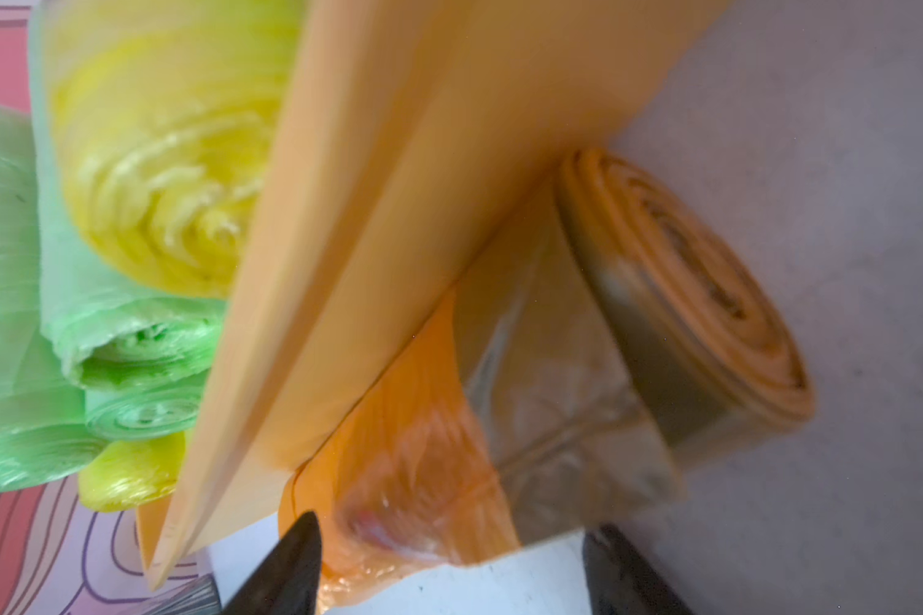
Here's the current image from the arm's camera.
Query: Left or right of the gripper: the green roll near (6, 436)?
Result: left
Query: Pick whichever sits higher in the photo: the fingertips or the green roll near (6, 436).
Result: the green roll near (6, 436)
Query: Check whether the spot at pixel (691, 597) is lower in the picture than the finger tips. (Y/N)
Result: Y
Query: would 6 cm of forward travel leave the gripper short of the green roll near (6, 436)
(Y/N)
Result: N
